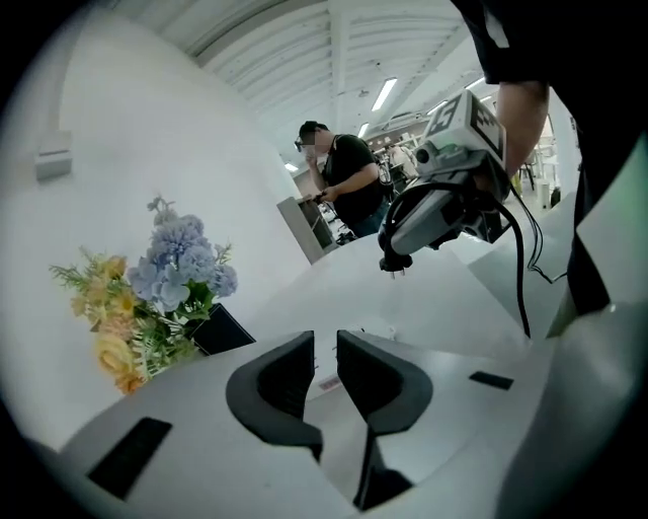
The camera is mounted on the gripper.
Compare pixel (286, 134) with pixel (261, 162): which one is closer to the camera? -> pixel (261, 162)
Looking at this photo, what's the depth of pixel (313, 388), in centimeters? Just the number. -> 15.0
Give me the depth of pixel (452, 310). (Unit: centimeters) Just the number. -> 16.8
